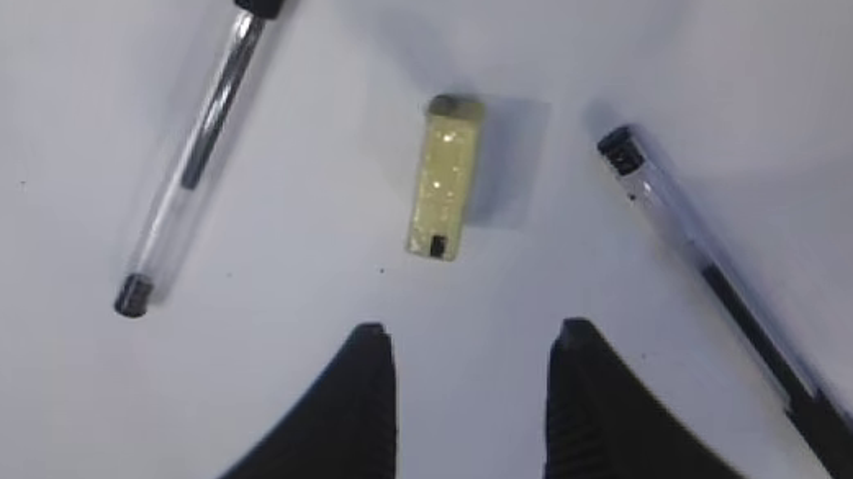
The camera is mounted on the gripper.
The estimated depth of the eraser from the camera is 7 in.
